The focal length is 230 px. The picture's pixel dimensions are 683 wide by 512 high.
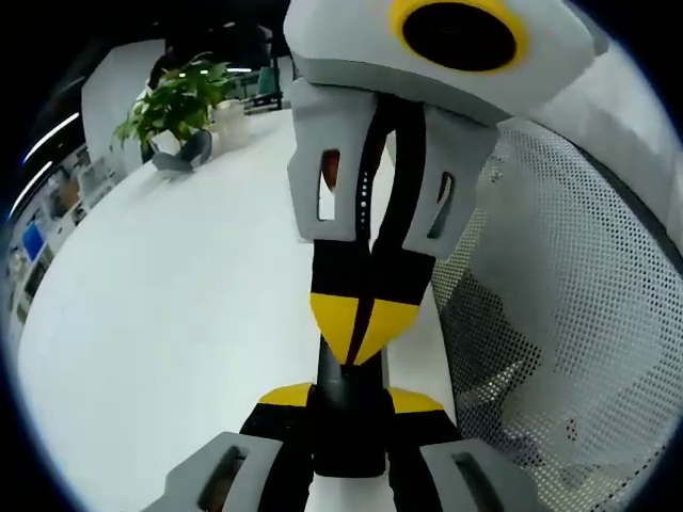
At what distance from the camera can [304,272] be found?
7.27 inches

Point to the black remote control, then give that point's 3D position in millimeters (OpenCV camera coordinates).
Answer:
[348,421], at (-3, 73, 95)

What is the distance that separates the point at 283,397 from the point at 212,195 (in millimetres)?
330

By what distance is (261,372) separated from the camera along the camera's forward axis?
126mm

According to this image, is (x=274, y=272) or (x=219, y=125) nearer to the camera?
(x=274, y=272)

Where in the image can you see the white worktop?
[160,320]

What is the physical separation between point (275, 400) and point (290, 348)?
0.209 ft

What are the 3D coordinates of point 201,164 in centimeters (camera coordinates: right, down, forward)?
(-36.8, -26.4, 40.4)

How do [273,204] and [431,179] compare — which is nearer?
[431,179]

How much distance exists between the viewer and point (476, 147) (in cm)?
6.8

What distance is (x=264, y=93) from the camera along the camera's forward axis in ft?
3.593

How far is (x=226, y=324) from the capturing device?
148 millimetres

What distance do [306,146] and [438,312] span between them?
144mm

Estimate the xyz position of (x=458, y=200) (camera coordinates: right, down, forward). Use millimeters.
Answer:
(41, -30, 79)

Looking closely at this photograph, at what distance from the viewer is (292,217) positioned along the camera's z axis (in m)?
0.239

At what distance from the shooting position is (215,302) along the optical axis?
0.160 m

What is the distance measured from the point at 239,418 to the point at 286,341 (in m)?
0.063

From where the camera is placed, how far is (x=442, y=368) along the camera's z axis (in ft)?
0.433

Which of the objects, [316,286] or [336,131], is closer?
[336,131]
